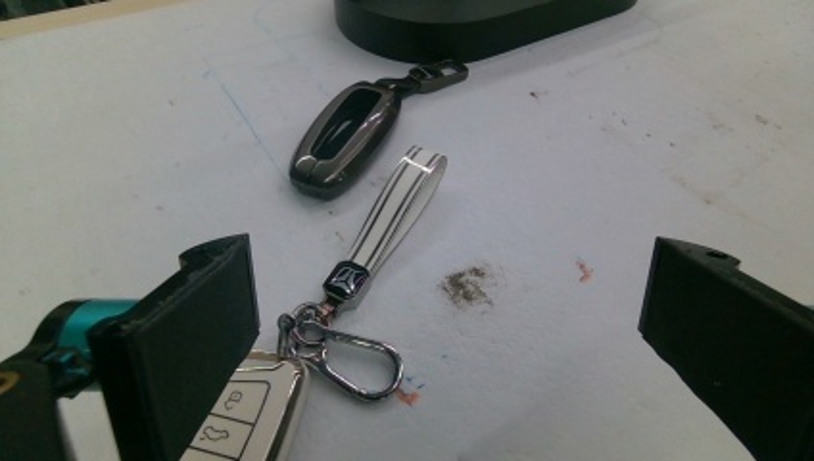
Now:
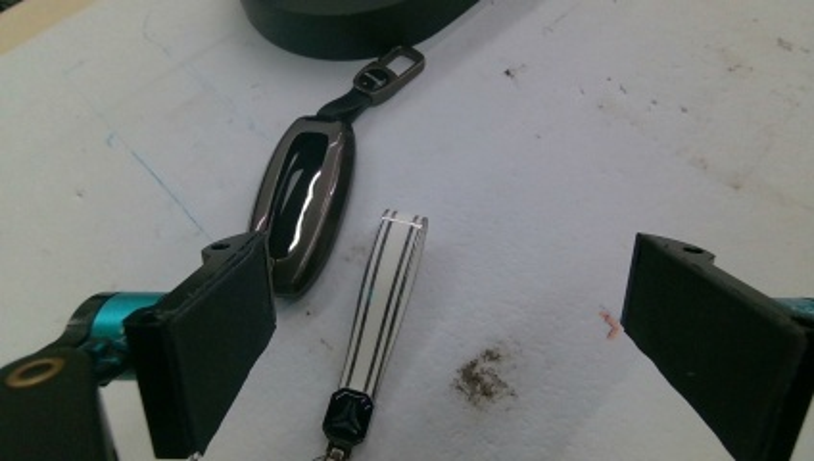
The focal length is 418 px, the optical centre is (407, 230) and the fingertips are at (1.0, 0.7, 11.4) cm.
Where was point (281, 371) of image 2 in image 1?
[296, 247]
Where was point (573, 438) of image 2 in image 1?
[535, 346]
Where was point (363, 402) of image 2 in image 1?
[361, 273]
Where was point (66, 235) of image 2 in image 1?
[152, 125]
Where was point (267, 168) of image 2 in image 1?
[323, 111]
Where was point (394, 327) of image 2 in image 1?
[398, 231]
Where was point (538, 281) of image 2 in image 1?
[528, 230]
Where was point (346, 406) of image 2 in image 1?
[346, 272]
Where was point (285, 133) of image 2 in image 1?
[345, 89]
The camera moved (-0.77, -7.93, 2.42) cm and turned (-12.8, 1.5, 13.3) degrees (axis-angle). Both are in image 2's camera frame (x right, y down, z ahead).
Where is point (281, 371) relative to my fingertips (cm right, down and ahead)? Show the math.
Same point in image 1: (296, 247)
Lens distortion: small
Corrected for the turn = (296, 247) rotated by (12.8, -1.5, -13.3) degrees = (279, 180)
Parallax in y = 180 - 371 = -191 px
Pixels from centre = 180 - 230 = -50 px
Depth = (focal length * move down - pixels from centre * move ahead) / parallax = (418 * (-7.93) - (-50) * 2.42) / (-191) = (-3314.74 - (-121)) / (-191) = -3193.74 / (-191) = 16.7 cm
Right of the camera = (x - centre x) * depth / focal length = (281 - 407) * 16.7 / 418 = -5.0 cm
Down from the camera = (y - centre y) * depth / focal length = (371 - 230) * 16.7 / 418 = 5.6 cm
Offset = (right, down, depth) - fingertips = (-5.0, 5.6, 16.7) - (1.0, 0.7, 11.4) = (-6.0, 4.9, 5.3) cm
Between the fingers? no
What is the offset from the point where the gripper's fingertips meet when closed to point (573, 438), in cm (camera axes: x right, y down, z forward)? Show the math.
Same point in image 1: (535, 346)
Lens distortion: small
Corrected for the turn = (535, 346) rotated by (12.8, -1.5, -13.3) degrees = (532, 220)
Parallax in y = 220 - 438 = -218 px
Pixels from centre = 220 - 230 = -10 px
Depth = (focal length * move down - pixels from centre * move ahead) / parallax = (418 * (-7.93) - (-10) * 2.42) / (-218) = (-3314.74 - (-24.2)) / (-218) = -3290.54 / (-218) = 15.1 cm
Right of the camera = (x - centre x) * depth / focal length = (573 - 407) * 15.1 / 418 = 6.0 cm
Down from the camera = (y - centre y) * depth / focal length = (438 - 230) * 15.1 / 418 = 7.5 cm
Offset = (right, down, depth) - fingertips = (6.0, 7.5, 15.1) - (1.0, 0.7, 11.4) = (5.0, 6.8, 3.7) cm
Between the fingers? no
